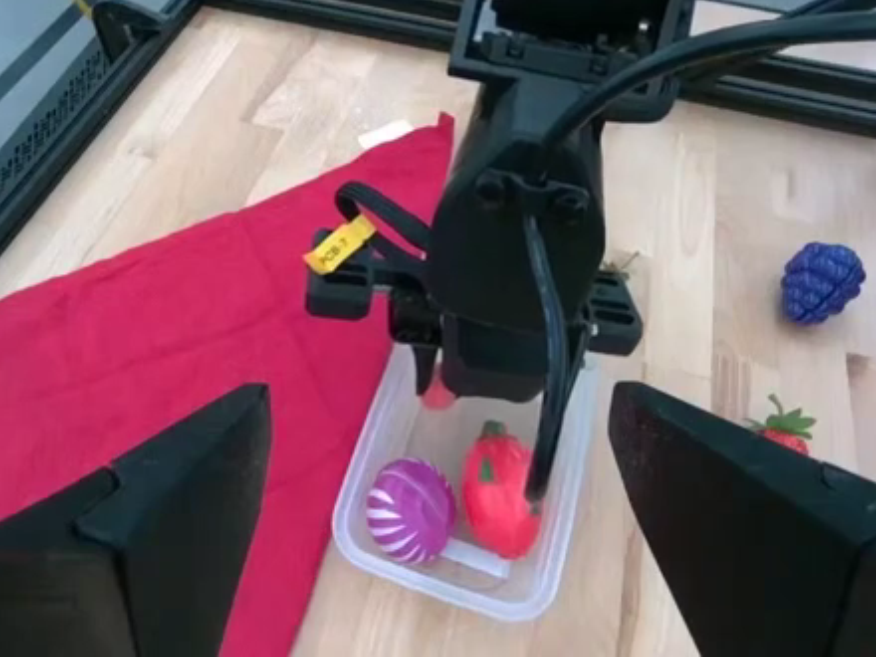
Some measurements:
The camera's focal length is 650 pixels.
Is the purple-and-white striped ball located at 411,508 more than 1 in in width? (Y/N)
Y.

